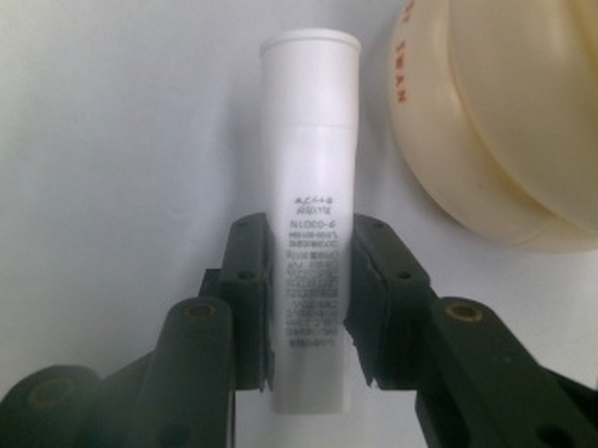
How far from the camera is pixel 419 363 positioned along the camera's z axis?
7.0 cm

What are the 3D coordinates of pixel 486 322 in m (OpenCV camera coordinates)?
(0.030, 0.016, 0.066)

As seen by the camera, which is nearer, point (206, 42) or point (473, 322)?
point (473, 322)

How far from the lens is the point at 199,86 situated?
123 mm

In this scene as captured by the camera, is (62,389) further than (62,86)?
No

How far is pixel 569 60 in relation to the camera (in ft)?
0.254

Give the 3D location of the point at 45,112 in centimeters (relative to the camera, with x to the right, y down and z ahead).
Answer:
(-7.2, -3.2, 11.1)

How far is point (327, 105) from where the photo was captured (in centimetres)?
7.9

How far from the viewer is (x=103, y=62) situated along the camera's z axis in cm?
11.6

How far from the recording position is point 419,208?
137 mm

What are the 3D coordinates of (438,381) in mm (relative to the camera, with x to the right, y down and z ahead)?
(21, 24, 64)

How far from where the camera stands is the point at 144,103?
0.387ft

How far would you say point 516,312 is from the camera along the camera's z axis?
14.2 cm

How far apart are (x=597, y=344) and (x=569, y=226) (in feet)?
0.213

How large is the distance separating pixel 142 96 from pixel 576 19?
0.105 meters

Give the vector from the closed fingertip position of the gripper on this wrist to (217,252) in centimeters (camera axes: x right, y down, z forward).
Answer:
(-2.5, 0.2, 0.6)

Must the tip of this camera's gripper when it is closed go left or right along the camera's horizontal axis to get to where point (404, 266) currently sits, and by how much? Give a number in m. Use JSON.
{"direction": "right", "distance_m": 0.017}

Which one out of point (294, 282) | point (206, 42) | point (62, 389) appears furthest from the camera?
point (206, 42)

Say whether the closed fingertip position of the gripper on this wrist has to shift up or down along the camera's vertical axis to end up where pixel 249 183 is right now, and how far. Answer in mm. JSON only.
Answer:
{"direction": "up", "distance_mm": 19}

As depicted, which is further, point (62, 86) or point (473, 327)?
point (62, 86)

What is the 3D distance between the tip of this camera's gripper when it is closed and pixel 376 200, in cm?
3.4

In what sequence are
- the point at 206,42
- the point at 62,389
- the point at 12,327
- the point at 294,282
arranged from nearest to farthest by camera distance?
the point at 62,389 → the point at 294,282 → the point at 12,327 → the point at 206,42

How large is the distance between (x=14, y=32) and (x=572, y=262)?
0.195 m

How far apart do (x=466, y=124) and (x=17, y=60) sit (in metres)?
0.125

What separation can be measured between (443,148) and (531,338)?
77 millimetres

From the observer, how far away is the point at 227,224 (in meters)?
0.120

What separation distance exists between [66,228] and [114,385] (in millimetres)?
67
